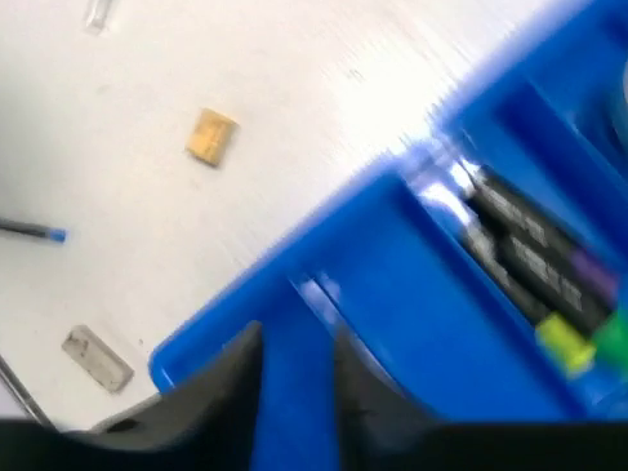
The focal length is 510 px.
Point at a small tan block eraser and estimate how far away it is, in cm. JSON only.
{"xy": [208, 142], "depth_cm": 34.2}
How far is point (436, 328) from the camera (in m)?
0.324
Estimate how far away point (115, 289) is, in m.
0.372
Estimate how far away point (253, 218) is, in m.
0.350
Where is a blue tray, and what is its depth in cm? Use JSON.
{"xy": [372, 265], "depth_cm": 33.0}
